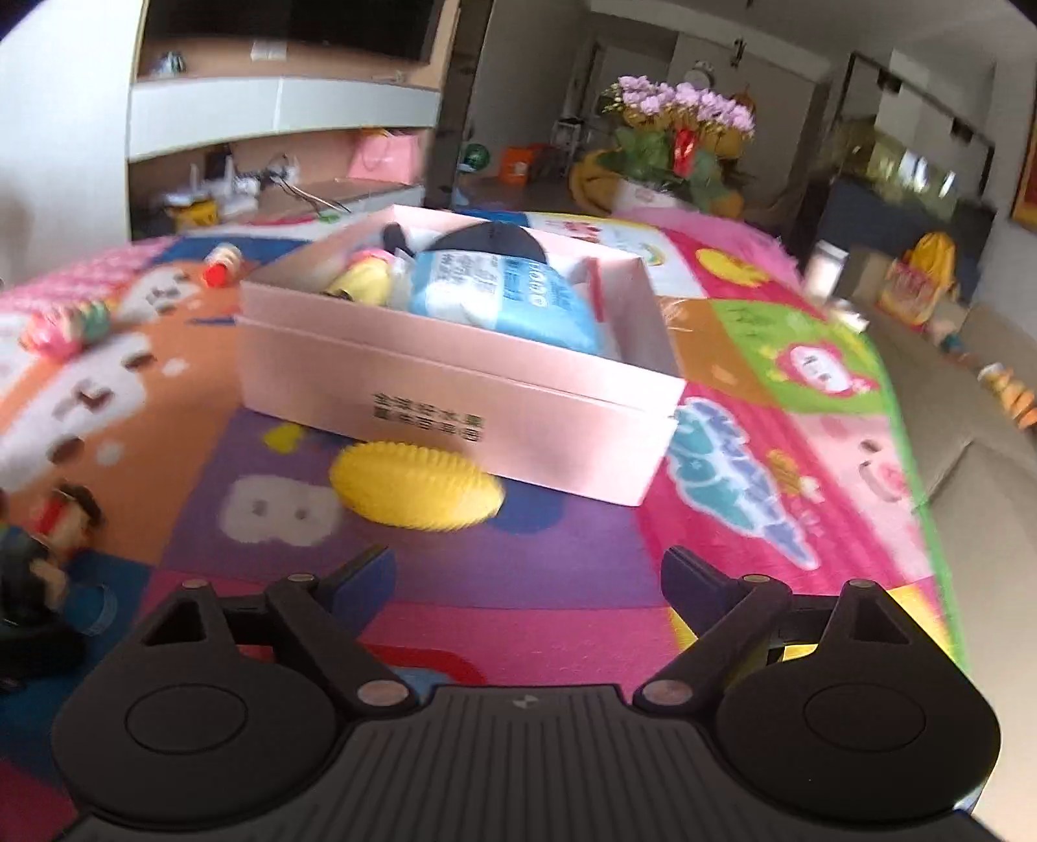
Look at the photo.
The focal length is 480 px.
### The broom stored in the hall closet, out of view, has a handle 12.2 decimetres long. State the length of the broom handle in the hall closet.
12.2 decimetres

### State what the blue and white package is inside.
The pink box

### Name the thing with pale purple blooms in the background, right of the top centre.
A potted flowering plant

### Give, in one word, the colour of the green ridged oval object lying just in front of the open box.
Yellow

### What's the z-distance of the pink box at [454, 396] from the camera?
195 mm

